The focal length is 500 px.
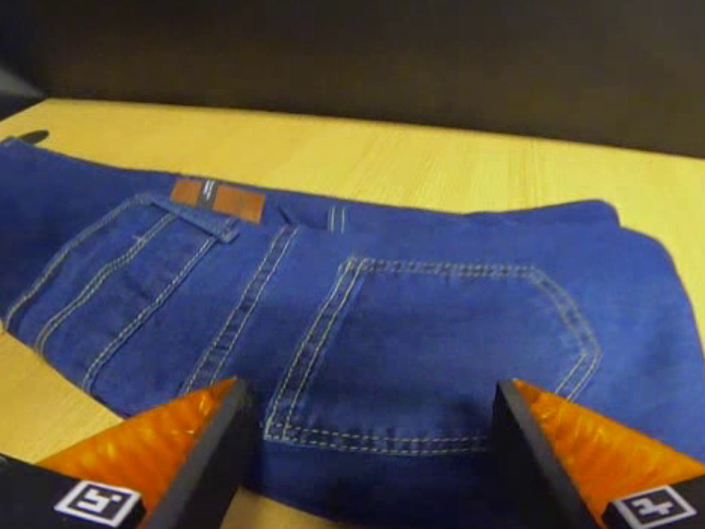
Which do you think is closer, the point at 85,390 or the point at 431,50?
the point at 85,390

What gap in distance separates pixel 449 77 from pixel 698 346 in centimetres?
35.1

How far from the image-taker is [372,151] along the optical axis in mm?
444

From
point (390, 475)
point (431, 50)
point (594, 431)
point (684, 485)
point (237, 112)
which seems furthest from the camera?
point (237, 112)

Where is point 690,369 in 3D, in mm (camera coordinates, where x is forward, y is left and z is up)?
(181, -155, -63)

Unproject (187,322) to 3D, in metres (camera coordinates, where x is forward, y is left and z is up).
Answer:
(0.221, 0.078, -0.033)

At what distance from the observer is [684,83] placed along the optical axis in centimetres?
33.5

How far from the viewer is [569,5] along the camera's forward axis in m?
0.320

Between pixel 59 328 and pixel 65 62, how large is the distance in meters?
0.550

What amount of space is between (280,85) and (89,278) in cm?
35.1

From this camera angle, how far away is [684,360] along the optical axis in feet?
0.608

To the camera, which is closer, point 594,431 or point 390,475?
point 594,431

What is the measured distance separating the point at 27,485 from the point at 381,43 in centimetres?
45.4

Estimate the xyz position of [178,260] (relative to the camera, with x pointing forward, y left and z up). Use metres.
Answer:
(0.245, 0.092, 0.000)

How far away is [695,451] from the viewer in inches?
5.86

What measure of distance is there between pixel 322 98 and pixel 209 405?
0.433 metres

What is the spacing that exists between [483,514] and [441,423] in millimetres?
46

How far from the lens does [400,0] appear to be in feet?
1.194

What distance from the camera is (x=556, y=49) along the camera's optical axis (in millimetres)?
359

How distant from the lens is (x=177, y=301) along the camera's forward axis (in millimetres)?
229

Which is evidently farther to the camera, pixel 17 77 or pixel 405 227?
pixel 17 77

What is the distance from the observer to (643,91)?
0.359m

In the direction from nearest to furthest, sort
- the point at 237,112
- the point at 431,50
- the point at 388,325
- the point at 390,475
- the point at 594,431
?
1. the point at 594,431
2. the point at 390,475
3. the point at 388,325
4. the point at 431,50
5. the point at 237,112
